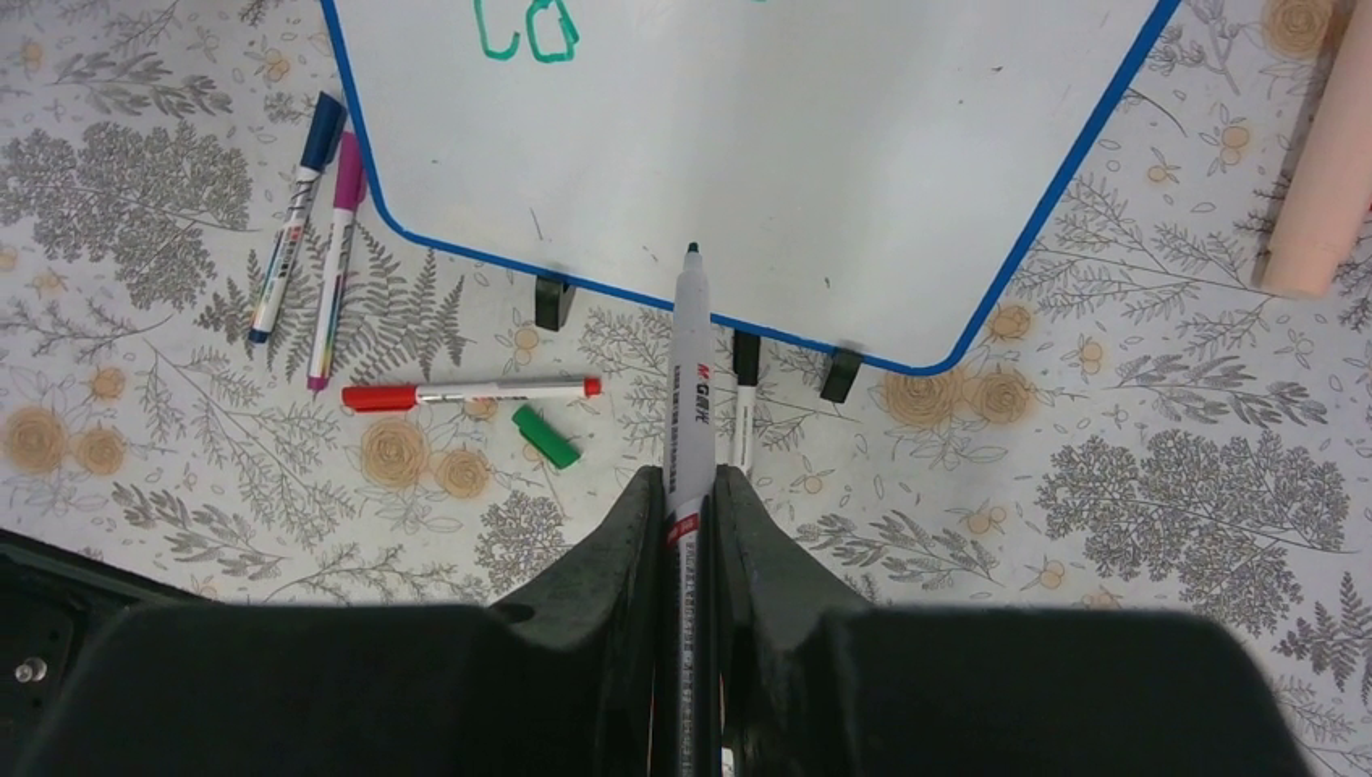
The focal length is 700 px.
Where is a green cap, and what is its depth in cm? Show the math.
Pixel: (541, 436)
Edges: (516, 412), (572, 464)
Size in the image = √((572 - 516)² + (464 - 412)²) = 76 px
Physical size ≈ 4.1 cm
Distance from the camera = focal length · physical size / size in the image = 700 · 4.1 / 76 = 37.8 cm
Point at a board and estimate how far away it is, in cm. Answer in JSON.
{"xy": [845, 138], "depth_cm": 26.7}
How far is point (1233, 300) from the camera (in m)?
0.358
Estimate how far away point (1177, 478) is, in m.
0.362
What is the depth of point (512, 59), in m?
0.276
